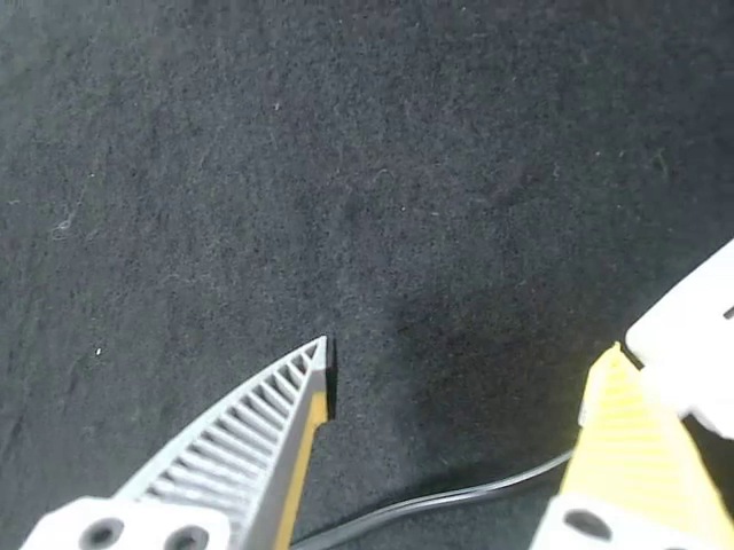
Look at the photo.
Of the point at <205, 209> and the point at <547, 71>, nearest the camera position is the point at <547, 71>.
Measured from the camera, the point at <671, 205> is 128 millimetres away.
From the point at <205, 209> to the point at <114, 455> it is 89 millimetres.
